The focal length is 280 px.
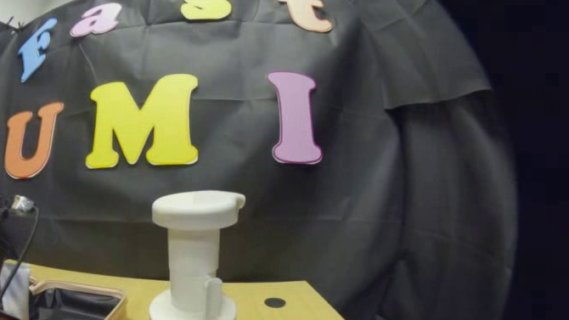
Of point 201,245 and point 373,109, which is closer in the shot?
point 201,245

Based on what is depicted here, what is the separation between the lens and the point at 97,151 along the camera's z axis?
75.1 cm

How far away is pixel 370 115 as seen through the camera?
0.993 m

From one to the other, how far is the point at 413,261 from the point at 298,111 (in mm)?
706

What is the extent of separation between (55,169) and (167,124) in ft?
1.416

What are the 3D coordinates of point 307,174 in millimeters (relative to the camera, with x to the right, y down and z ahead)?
(74, 48, 898)

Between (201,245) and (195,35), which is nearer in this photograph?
(201,245)

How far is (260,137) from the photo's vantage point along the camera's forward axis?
87.5 centimetres

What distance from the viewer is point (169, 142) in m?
0.813

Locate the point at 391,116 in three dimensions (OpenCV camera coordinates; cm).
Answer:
(41.7, -21.2, 101.9)

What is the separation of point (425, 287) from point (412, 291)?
68 mm

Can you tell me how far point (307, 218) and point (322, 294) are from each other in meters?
0.307

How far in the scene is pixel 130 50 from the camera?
2.758 ft

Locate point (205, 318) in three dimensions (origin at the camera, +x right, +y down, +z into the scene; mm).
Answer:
(-26, 66, 85)

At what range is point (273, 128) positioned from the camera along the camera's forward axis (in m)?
0.889

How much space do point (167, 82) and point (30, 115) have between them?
0.562m

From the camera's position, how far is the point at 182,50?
2.889ft

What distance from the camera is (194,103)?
0.856 m

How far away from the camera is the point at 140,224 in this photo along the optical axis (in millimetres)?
748

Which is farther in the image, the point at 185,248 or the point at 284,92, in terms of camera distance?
the point at 284,92

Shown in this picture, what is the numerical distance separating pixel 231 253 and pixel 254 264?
0.085m
